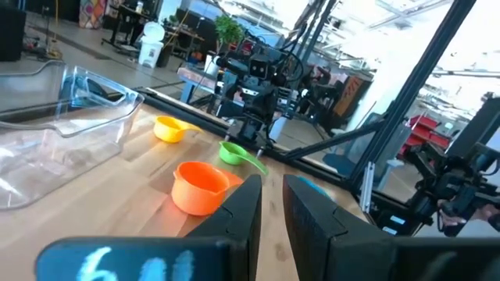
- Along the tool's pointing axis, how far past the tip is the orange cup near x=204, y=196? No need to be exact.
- 23cm
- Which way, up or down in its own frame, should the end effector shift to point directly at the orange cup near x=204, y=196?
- Down
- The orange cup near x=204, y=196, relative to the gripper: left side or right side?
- Left
